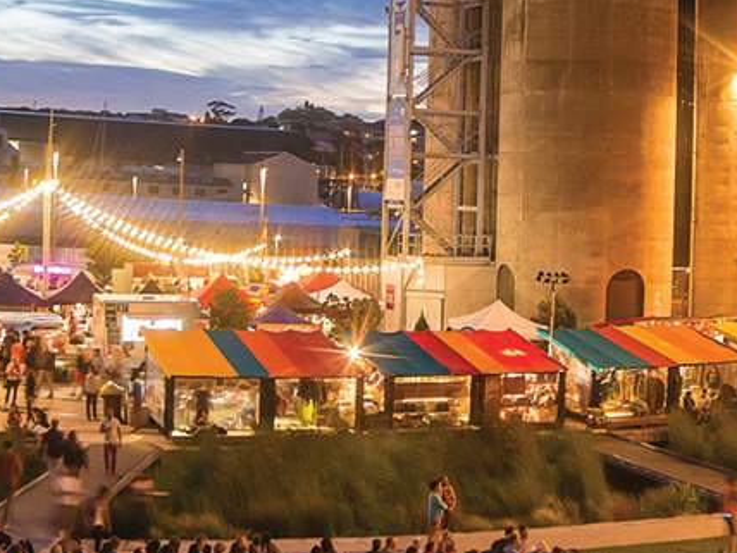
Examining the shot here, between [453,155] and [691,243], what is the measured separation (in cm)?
967

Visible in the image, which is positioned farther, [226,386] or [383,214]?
[383,214]

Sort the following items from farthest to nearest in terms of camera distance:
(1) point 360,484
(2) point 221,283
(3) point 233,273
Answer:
(3) point 233,273 > (2) point 221,283 > (1) point 360,484

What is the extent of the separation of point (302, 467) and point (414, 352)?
25.1 feet

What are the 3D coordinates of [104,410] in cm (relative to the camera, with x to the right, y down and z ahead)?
(-593, 298, 3277)

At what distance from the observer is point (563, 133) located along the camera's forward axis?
4806cm

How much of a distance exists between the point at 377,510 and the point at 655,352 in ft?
39.6

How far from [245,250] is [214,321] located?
22200 mm

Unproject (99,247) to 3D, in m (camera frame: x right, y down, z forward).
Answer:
(-11.89, -1.39, 63.61)

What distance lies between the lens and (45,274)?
47450 millimetres

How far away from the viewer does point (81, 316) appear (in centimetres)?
4428

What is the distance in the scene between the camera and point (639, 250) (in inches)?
1939

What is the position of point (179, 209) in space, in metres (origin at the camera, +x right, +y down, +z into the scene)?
(-8.92, -3.29, 67.87)

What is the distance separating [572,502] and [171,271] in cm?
3230

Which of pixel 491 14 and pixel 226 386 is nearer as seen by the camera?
pixel 226 386

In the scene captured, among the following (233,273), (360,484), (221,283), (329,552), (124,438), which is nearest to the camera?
(329,552)

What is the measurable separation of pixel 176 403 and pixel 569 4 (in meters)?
23.1

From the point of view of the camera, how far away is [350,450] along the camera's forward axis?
27.6 m

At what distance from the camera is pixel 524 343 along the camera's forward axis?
35.2 meters

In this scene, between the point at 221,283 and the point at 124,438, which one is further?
the point at 221,283

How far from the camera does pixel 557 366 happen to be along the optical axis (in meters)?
34.1

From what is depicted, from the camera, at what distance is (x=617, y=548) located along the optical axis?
2440cm

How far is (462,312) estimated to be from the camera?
5116 cm
